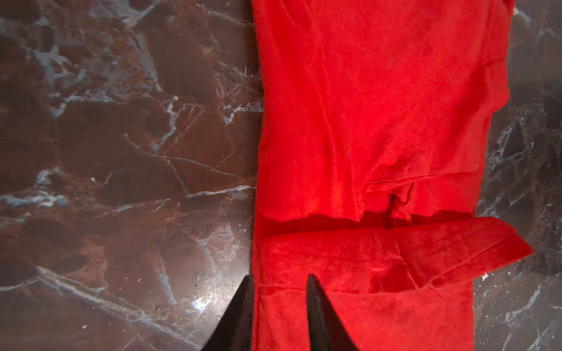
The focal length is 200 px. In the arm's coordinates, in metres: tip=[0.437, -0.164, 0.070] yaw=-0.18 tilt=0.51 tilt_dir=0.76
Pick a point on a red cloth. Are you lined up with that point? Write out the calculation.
Red cloth: at (385, 81)
Going straight down, the gripper lands at: (261, 255)
Offset right in the image ~ 0.106 m
Offset up in the image ~ 0.118 m
Image right, in the arm's axes = (cos(yaw), sin(yaw)) = (cos(-0.18), sin(-0.18)) = (0.984, -0.179)
Image up, in the arm's axes = (-sin(yaw), cos(yaw)) = (0.179, 0.984)
Move = offset right * image right + offset up * image up = 0.106 * (0.984, -0.179) + 0.118 * (0.179, 0.984) = (0.125, 0.097) m
Target = tip + move = (0.437, -0.164) + (0.125, 0.097) = (0.562, -0.067) m
Distance to move = sqrt(0.125**2 + 0.097**2) = 0.158 m
Lined up (within 0.02 m)? 0.158 >= 0.02, so no
